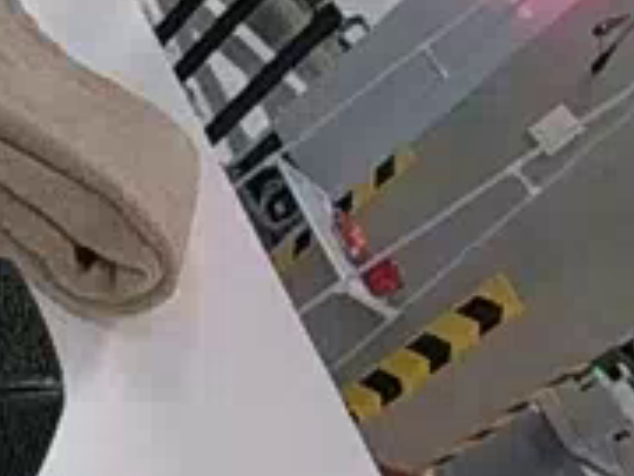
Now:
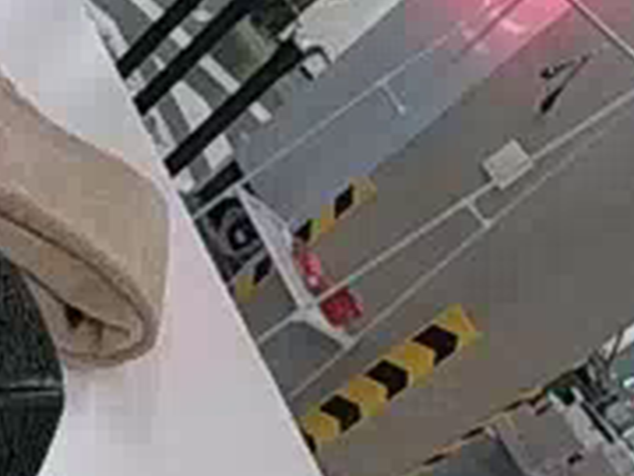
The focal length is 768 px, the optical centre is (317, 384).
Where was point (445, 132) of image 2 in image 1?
[491, 96]
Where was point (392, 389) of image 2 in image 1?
[435, 363]
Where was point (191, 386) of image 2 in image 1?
[224, 345]
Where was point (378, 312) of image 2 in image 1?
[422, 283]
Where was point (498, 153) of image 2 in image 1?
[545, 118]
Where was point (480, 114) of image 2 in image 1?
[528, 76]
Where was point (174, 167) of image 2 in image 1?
[213, 136]
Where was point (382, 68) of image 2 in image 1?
[423, 32]
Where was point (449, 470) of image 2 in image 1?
[494, 446]
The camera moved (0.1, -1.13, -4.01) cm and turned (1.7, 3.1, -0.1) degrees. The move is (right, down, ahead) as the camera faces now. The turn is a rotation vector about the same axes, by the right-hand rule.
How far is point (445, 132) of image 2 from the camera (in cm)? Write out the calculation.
Same point in image 1: (491, 96)
Lens distortion: small
Corrected for the turn = (491, 96) rotated by (-1.7, -3.1, 0.1) degrees = (447, 125)
Disparity in y = 125 - 132 = -7 px, too small to triangulate
Estimated depth ≈ 248.1 cm
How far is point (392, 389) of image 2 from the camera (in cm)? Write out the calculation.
Same point in image 1: (435, 363)
Lens distortion: small
Corrected for the turn = (435, 363) rotated by (-1.7, -3.1, 0.1) degrees = (393, 386)
Disparity in y = 386 - 389 = -3 px, too small to triangulate
Estimated depth ≈ 238.4 cm
